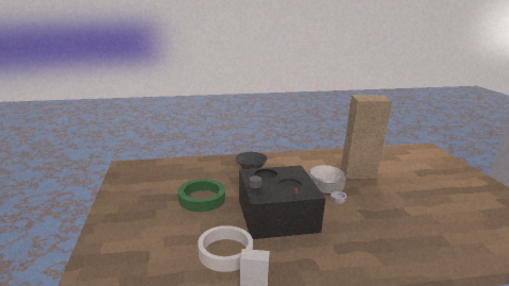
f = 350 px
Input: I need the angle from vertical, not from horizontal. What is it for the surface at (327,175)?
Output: 88°.
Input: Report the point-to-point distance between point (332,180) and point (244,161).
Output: 23.7 cm.
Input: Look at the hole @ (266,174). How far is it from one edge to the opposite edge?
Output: 4.6 cm.
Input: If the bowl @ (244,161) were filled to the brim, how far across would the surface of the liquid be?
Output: 7.7 cm.
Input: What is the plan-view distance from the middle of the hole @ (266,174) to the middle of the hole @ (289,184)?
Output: 6.0 cm.
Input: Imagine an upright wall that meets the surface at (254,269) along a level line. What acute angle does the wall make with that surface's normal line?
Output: 90°.
